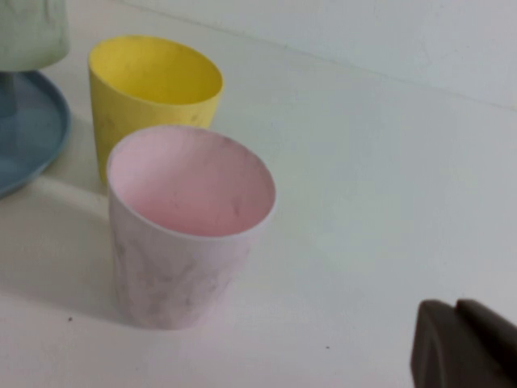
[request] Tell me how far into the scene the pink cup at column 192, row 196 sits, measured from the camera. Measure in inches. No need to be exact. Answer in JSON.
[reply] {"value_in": 10}
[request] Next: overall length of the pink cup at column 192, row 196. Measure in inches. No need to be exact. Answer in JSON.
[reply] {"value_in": 4}
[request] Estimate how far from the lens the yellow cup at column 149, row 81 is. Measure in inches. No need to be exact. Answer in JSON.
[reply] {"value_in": 12}
